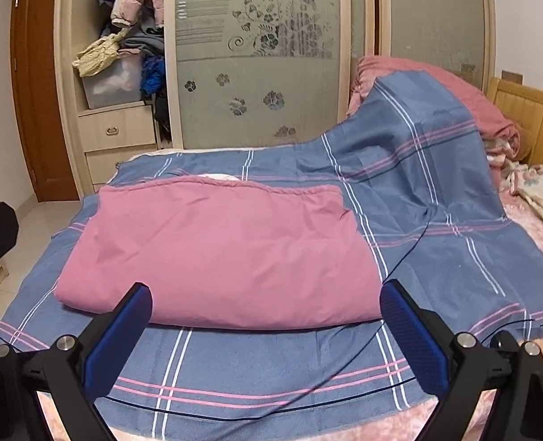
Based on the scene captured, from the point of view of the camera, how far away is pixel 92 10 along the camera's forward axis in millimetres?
954

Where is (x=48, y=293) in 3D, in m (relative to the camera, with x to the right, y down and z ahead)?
(-0.433, 0.151, 0.392)

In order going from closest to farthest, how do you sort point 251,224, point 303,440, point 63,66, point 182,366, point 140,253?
point 303,440 → point 182,366 → point 140,253 → point 251,224 → point 63,66

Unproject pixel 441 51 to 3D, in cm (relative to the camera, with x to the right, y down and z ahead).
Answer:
(92.9, -89.9, 106.6)

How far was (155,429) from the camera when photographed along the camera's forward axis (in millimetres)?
240

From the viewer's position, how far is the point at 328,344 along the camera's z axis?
36.6cm

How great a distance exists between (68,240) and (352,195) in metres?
0.778

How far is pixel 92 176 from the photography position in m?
1.291

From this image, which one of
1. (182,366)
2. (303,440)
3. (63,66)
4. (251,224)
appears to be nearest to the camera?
(303,440)

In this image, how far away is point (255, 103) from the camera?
45.74 inches

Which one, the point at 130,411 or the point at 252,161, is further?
the point at 252,161

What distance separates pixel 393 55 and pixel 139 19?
129.8 centimetres

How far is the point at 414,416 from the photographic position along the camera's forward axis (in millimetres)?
259

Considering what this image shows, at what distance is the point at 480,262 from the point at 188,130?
1.223 meters

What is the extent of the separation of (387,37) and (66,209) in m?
2.387

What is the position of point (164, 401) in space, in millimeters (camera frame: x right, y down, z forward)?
(-133, 232, 273)

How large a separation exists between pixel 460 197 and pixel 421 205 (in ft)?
0.513

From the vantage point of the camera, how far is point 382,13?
957 mm

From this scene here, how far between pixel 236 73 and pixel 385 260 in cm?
99.4

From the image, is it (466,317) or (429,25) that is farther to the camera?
(429,25)

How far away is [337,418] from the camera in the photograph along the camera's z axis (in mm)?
271

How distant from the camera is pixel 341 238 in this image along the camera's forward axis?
47.7cm
